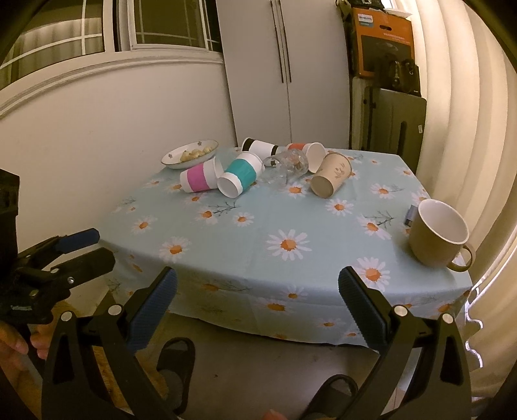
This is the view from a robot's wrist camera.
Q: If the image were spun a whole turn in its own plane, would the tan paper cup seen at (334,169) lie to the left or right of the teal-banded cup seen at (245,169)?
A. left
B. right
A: B. right
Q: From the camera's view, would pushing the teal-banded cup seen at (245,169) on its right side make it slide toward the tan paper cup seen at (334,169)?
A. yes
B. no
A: B. no
